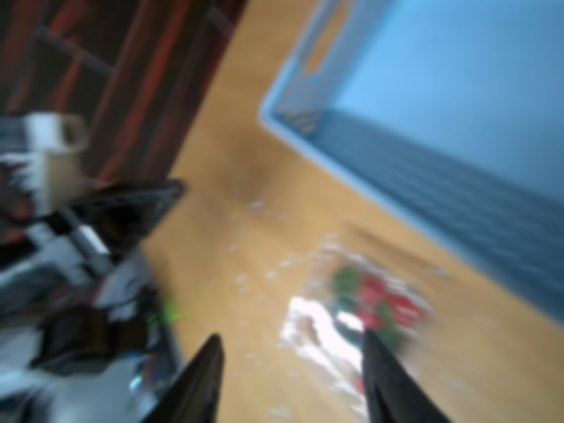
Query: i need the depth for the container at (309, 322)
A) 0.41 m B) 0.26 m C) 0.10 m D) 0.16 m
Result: B)
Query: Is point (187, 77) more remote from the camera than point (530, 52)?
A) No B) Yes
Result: B)
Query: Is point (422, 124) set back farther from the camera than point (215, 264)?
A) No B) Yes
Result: A)
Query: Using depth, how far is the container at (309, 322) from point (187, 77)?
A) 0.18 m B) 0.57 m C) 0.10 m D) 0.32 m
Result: B)
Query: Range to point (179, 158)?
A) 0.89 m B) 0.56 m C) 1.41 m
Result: B)
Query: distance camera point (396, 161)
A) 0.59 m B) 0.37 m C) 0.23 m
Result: C)
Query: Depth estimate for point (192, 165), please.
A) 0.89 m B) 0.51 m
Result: B)
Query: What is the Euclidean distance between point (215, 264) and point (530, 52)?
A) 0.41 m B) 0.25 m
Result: A)
